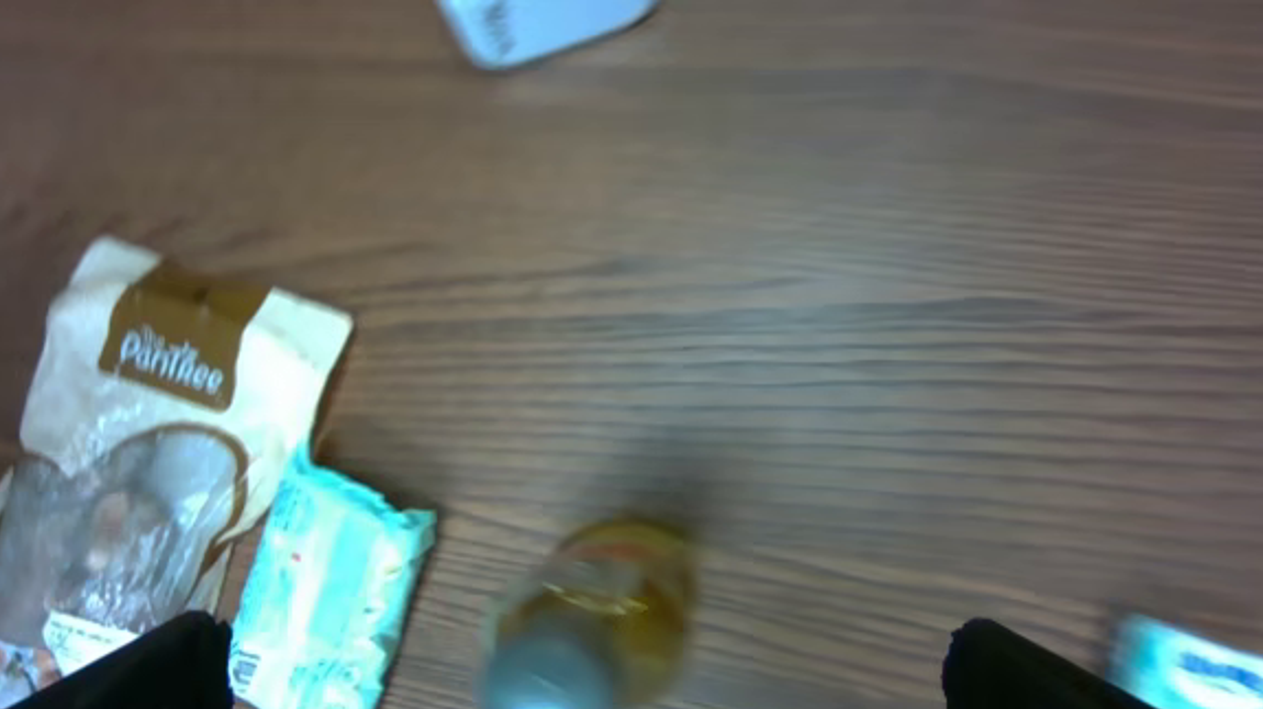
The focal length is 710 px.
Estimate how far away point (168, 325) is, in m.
0.337
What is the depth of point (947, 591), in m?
0.294
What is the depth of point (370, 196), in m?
0.348
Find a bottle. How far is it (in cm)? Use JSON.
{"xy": [585, 628], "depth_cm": 16.1}
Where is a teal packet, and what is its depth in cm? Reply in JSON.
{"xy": [317, 628], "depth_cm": 31.0}
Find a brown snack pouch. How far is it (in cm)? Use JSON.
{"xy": [185, 363], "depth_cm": 33.7}
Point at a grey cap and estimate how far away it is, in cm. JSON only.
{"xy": [552, 683], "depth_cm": 14.8}
